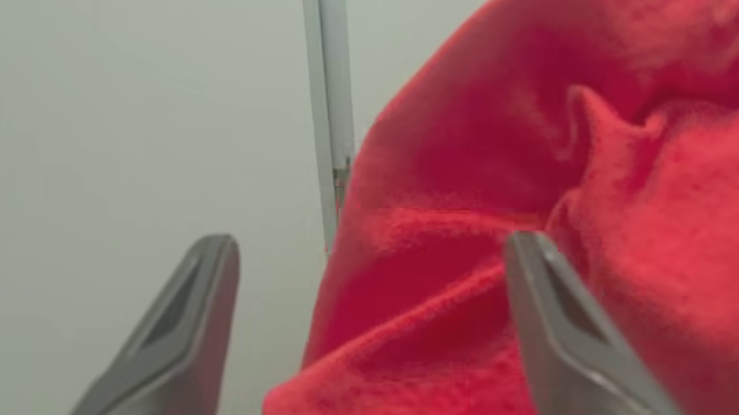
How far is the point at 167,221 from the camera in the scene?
745 mm

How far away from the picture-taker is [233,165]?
0.791 meters

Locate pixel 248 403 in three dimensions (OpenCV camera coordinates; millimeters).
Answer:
(-150, 243, 861)

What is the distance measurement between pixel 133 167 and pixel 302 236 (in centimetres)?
25.1

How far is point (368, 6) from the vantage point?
89.9 centimetres

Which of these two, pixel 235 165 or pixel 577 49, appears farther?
pixel 235 165

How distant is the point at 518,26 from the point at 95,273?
65.5 centimetres

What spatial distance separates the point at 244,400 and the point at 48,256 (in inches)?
12.15

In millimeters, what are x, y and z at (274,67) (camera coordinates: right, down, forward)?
(-115, -169, 811)

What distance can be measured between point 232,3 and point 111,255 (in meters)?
0.304

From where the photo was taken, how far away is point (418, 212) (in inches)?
5.35

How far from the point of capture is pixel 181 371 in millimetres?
80

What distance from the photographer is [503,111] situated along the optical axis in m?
0.129

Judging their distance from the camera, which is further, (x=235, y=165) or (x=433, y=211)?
(x=235, y=165)

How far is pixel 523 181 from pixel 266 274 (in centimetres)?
73.8

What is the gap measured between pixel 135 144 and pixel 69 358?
22.4 cm

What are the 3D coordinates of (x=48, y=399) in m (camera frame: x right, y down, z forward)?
(-0.317, 0.189, 0.683)

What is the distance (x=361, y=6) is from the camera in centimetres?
89.2

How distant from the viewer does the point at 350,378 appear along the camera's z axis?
134mm

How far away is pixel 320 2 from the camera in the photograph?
84.5 cm
